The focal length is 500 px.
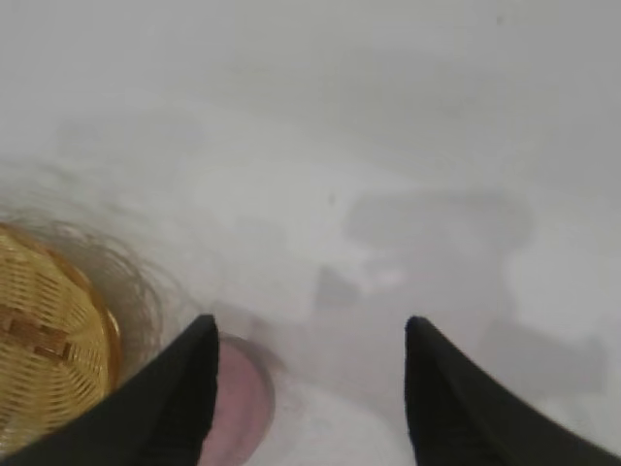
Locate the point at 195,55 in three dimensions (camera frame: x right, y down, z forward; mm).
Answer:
(-65, -92, 277)

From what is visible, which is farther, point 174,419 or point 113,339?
point 113,339

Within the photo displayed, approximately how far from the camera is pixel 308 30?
0.870 feet

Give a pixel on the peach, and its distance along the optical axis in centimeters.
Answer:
(241, 408), 21.4 centimeters

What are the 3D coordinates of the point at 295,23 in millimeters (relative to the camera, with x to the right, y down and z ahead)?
(-10, -106, 267)

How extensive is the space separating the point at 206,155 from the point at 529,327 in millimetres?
179

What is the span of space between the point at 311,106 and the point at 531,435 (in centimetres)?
20.8

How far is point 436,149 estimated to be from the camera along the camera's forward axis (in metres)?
0.242

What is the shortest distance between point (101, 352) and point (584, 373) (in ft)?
0.730

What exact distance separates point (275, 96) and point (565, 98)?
0.140 m

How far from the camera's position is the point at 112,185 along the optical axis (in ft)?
0.901

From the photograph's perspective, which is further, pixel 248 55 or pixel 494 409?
pixel 248 55

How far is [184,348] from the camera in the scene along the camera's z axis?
3.98 inches

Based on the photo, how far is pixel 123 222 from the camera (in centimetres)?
27.0

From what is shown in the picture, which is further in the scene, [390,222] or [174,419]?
[390,222]

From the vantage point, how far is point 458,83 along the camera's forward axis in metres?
0.244

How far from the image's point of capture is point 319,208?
249 millimetres

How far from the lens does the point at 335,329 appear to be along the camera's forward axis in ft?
0.780

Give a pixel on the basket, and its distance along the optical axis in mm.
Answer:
(49, 349), 259 mm
